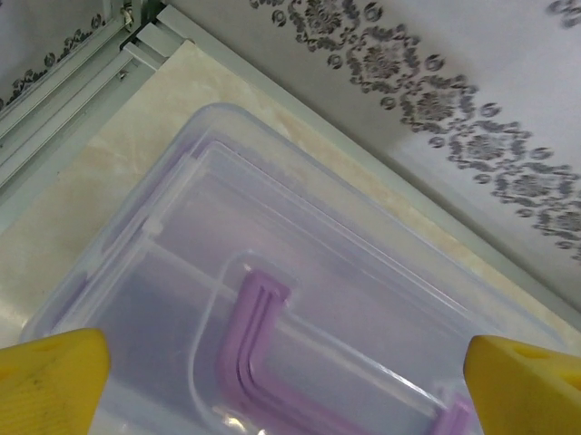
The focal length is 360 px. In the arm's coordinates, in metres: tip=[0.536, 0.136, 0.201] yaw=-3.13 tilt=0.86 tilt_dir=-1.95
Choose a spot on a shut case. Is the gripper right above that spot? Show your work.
Shut case: at (272, 227)
Spot straight below the gripper: (183, 343)
Error right in the image ≈ 0.063 m
Error up in the image ≈ 0.092 m
Image right, in the arm's axes = (cos(yaw), sin(yaw)) = (cos(-3.13), sin(-3.13)) = (-1.000, -0.012)
Image up, in the arm's axes = (-sin(yaw), cos(yaw)) = (0.012, -1.000)
Move = error right · image right + error up · image up = 0.063 · (-1.000, -0.012) + 0.092 · (0.012, -1.000) = (-0.062, -0.093) m
New position = tip + move = (0.536, 0.136) + (-0.062, -0.093) = (0.474, 0.043) m
Length of the move = √((-0.062)² + (-0.093)²) = 0.112 m
Lined up (within 0.02 m)? 0.112 ≥ 0.02, so no
